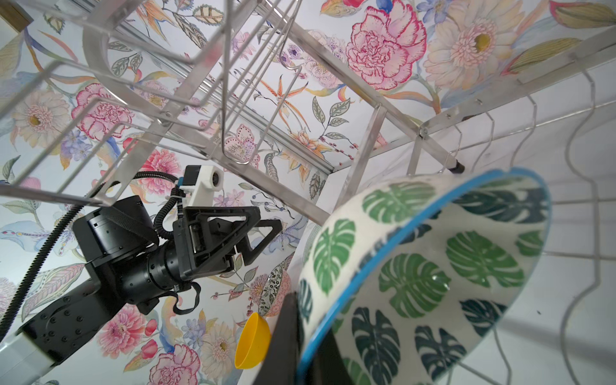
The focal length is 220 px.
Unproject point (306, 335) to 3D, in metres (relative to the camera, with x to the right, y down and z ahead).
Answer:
(0.002, 0.041, 0.062)

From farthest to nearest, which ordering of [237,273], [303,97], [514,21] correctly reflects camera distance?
1. [237,273]
2. [303,97]
3. [514,21]

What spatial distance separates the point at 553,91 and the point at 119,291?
1.834ft

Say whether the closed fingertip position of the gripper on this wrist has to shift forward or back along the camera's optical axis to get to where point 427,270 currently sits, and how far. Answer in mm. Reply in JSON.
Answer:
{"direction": "forward", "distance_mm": 35}

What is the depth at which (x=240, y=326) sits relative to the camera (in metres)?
0.672

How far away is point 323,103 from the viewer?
558mm

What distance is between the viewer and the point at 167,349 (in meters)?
0.602

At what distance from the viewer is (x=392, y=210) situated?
0.199 feet

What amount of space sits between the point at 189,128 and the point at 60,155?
676 millimetres

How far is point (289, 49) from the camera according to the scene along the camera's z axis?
0.468 meters

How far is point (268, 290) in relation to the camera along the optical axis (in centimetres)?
60.1

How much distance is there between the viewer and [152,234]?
0.278 metres

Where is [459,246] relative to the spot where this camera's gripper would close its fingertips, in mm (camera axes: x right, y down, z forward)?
(90, -17, 25)

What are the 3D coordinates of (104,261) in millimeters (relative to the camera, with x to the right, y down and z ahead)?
(-229, 87, 252)

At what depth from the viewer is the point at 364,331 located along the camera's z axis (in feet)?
0.388

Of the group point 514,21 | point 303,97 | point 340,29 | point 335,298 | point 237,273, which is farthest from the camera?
point 237,273

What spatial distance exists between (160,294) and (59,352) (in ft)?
0.318

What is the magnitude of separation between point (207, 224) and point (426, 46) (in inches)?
15.65

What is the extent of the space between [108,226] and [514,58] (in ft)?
1.835

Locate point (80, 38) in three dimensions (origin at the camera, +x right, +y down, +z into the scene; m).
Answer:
(-0.637, -0.393, 0.623)

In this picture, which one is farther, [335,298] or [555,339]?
[555,339]

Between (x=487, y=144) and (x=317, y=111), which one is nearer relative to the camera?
(x=487, y=144)

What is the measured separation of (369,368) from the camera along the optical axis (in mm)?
110

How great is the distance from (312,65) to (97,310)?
51.0 centimetres

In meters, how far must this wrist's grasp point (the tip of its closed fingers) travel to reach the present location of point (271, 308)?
0.479

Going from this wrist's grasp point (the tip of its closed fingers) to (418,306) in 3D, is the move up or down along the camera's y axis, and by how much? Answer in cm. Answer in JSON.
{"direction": "down", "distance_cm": 1.9}

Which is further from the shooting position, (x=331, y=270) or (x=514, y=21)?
(x=514, y=21)
